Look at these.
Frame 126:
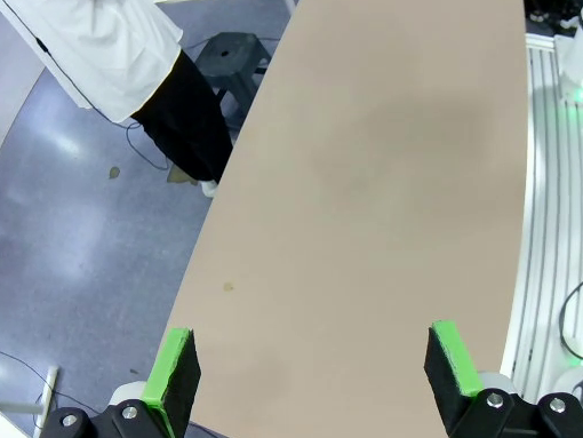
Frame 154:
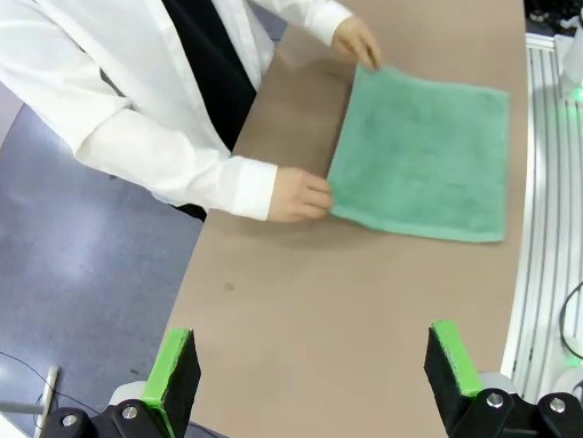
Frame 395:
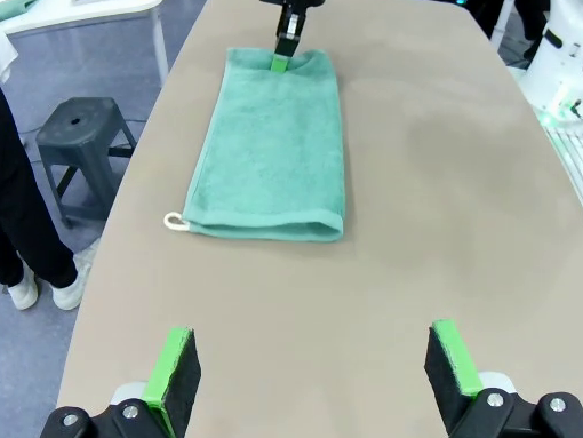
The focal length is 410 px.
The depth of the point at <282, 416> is 0.316 metres.
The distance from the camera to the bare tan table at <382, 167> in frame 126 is 0.768 metres.
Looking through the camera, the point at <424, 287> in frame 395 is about 0.394 metres away.
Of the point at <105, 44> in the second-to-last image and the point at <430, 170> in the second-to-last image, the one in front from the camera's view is the point at <105, 44> in the second-to-last image.
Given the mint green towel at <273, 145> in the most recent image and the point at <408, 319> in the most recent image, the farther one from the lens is the mint green towel at <273, 145> in the most recent image.
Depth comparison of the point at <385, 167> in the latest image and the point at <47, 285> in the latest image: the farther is the point at <47, 285> in the latest image.
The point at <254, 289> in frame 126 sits 0.744 metres from the camera.
